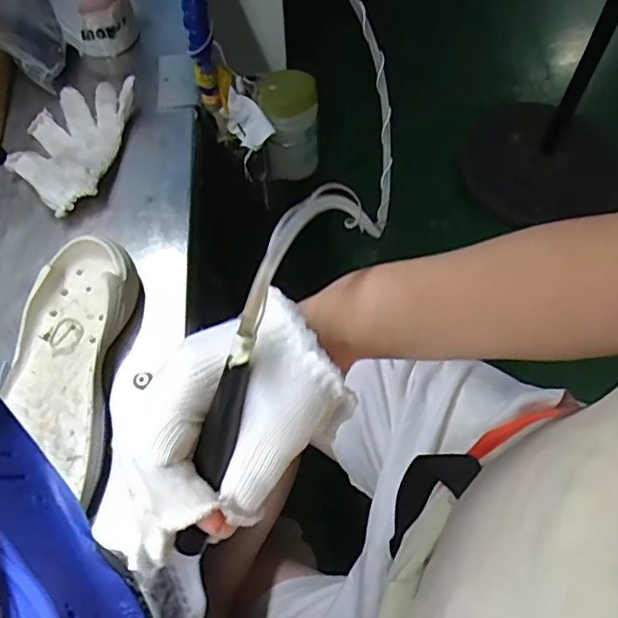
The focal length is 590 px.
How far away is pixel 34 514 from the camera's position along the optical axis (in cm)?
30.0

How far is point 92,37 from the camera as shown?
0.70m

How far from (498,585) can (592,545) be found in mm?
51

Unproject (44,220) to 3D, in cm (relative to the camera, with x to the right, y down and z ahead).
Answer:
(-27.3, -9.1, 60.7)

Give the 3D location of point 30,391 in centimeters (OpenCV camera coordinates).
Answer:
(-23.9, 7.1, 50.5)

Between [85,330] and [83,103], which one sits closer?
[85,330]

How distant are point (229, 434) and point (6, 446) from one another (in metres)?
0.14

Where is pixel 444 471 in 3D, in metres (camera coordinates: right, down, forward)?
(0.101, 0.120, 0.436)

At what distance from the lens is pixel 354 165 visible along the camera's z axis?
1483 millimetres

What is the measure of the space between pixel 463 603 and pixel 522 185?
143.8cm

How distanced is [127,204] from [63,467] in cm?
28.1

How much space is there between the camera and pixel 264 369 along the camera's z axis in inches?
10.21

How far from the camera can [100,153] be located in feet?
2.06

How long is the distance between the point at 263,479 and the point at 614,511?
14.0 centimetres

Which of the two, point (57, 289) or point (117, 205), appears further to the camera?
point (117, 205)

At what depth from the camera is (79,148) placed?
0.63 metres

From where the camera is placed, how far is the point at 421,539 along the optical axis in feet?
1.41

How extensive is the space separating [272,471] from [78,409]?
0.966 feet

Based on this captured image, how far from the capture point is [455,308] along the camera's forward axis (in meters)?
0.31

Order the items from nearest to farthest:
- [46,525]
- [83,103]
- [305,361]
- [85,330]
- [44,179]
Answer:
[305,361] < [46,525] < [85,330] < [44,179] < [83,103]

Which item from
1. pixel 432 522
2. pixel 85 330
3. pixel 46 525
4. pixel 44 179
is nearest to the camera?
pixel 46 525

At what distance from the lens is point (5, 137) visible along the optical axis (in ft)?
2.19

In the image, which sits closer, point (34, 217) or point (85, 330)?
point (85, 330)
